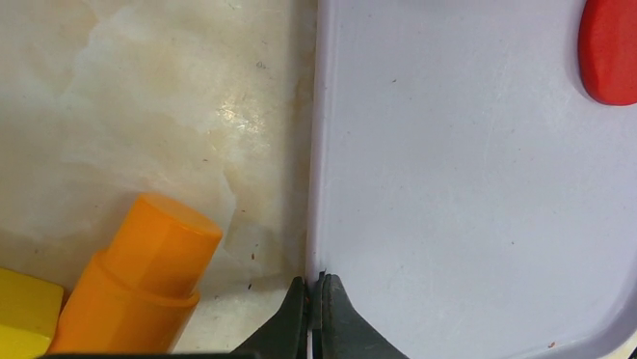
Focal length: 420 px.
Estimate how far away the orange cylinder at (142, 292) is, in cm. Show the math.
Actual span: about 2.9 cm
Endpoints: (88, 263), (189, 317)
Apparent span = sqrt((189 - 88)^2 + (317 - 263)^2) = 115 px
Depth = focal length * actual span / apparent span = 420 * 2.9 / 115 = 10.6 cm
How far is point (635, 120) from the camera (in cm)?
18.9
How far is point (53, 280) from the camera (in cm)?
12.2
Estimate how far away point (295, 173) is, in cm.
13.8
